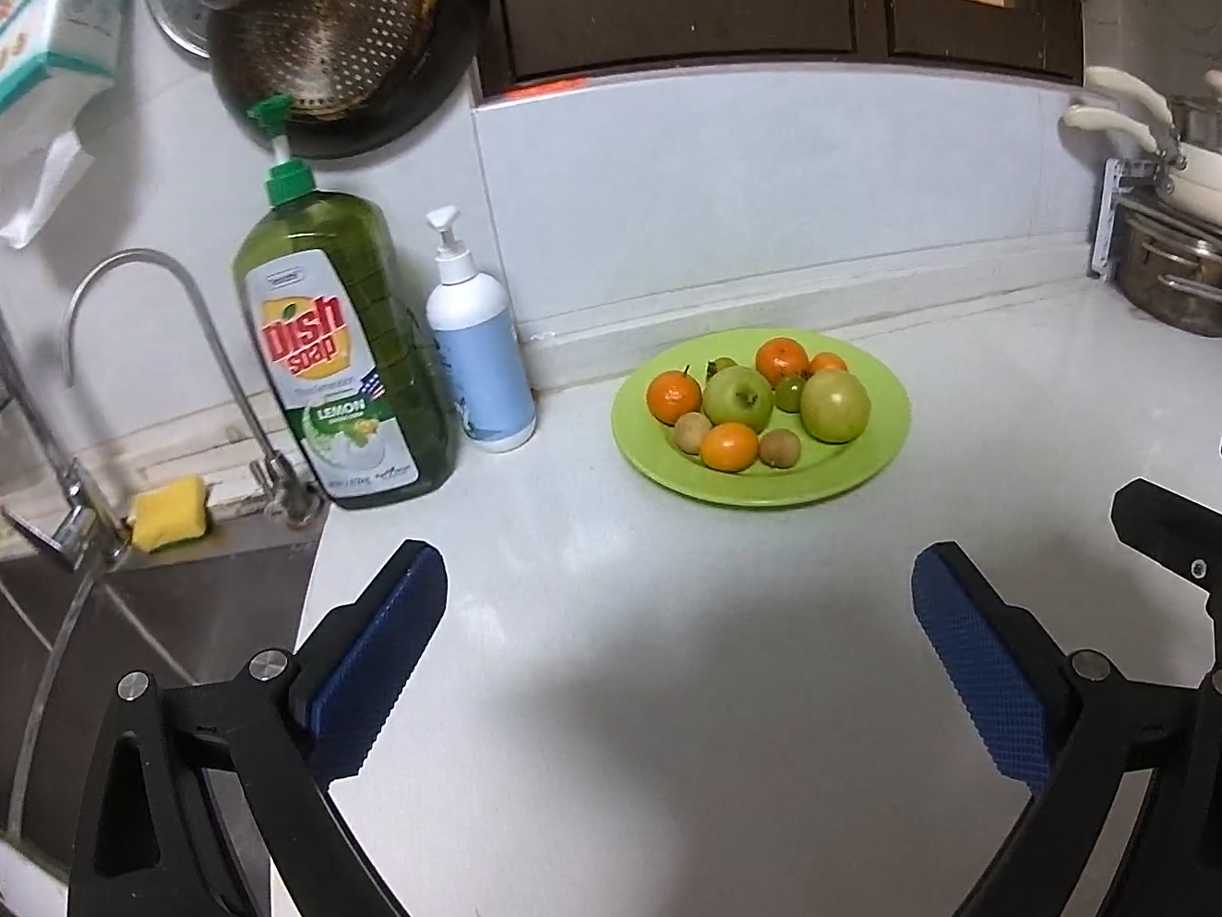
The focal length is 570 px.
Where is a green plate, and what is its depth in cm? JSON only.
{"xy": [826, 472], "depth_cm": 35.2}
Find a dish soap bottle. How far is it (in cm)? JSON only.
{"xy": [350, 363], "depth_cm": 31.9}
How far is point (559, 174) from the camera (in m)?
0.42
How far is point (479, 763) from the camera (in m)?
0.22
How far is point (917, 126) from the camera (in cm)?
47.8
